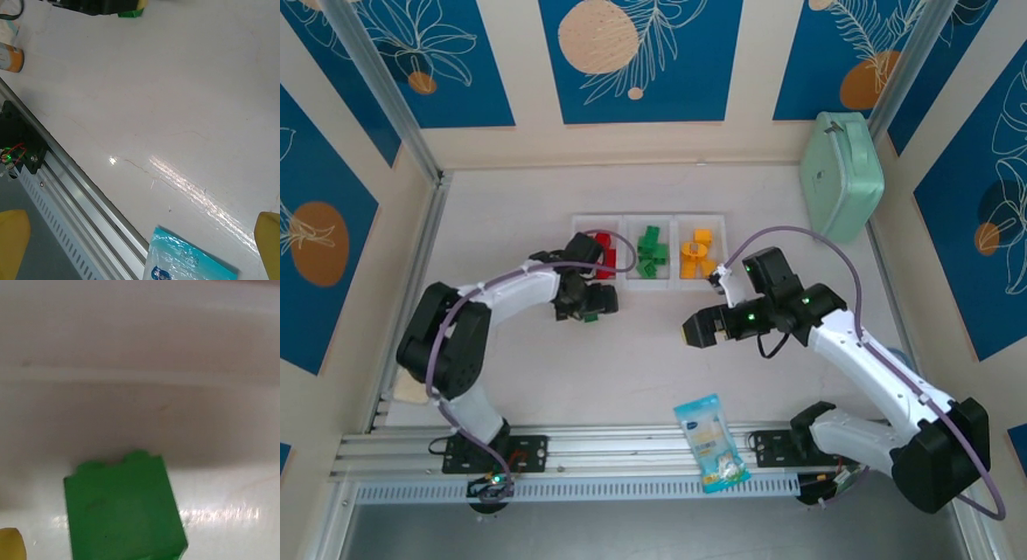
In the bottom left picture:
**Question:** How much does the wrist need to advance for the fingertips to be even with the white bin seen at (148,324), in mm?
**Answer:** 34

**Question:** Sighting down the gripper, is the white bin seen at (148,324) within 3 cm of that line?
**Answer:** Nope.

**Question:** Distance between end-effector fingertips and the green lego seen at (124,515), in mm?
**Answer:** 13

